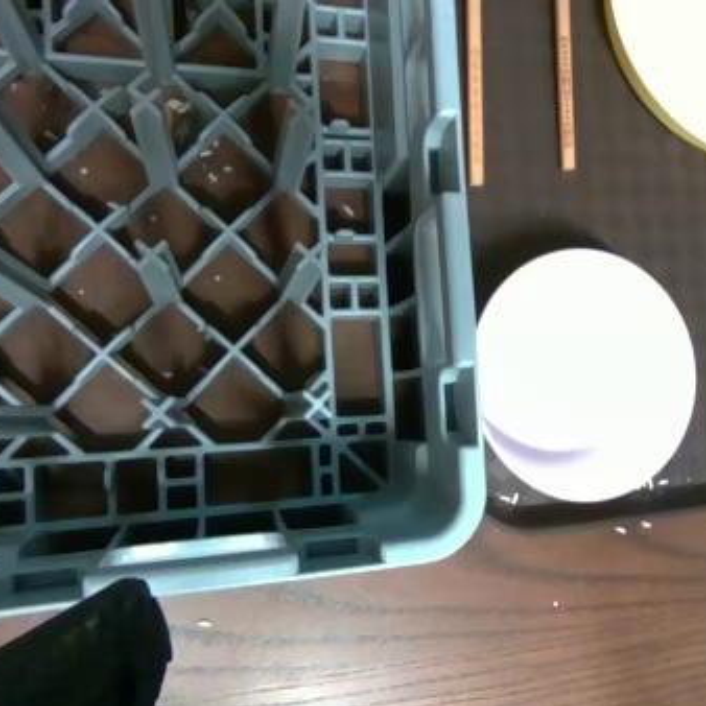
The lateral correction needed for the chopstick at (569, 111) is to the right.
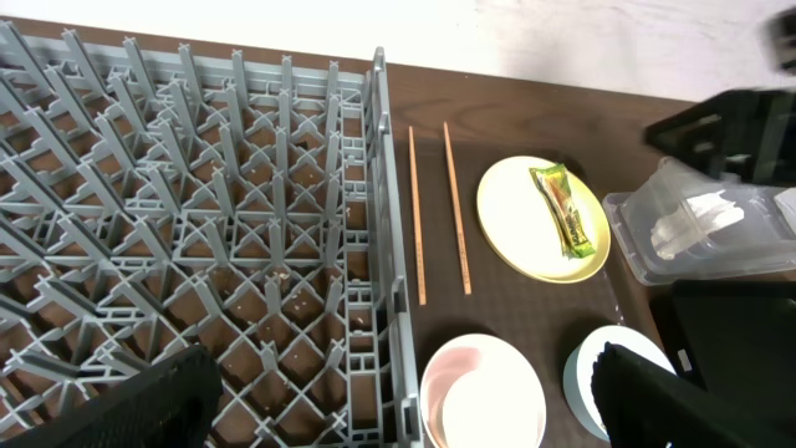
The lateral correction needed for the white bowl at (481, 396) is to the right.
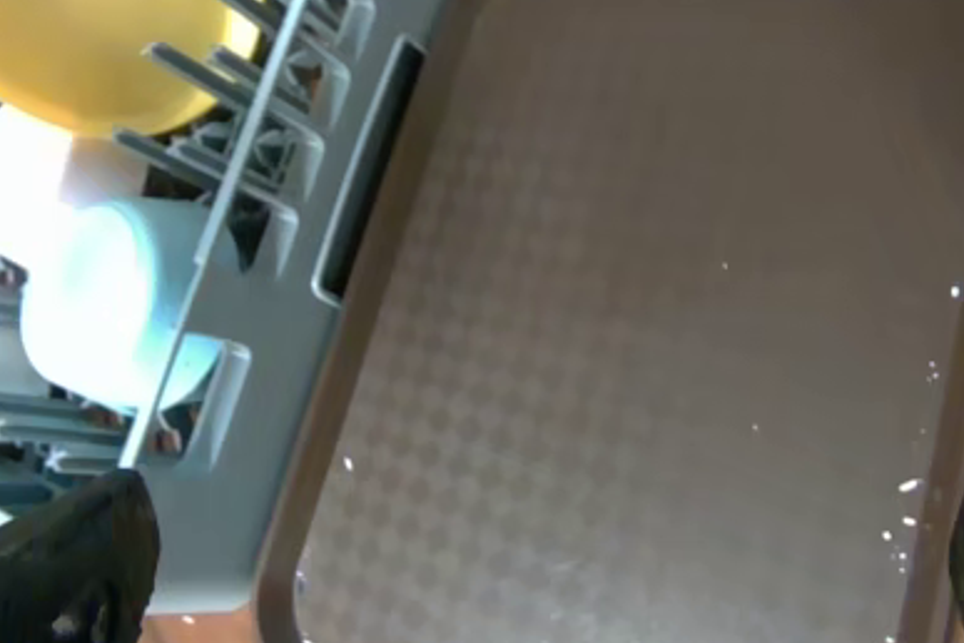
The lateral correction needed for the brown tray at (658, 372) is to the right.
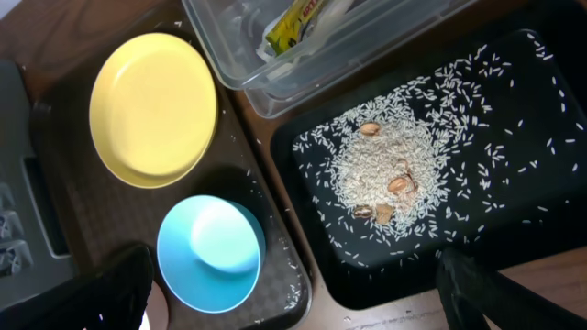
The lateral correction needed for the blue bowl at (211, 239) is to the left.
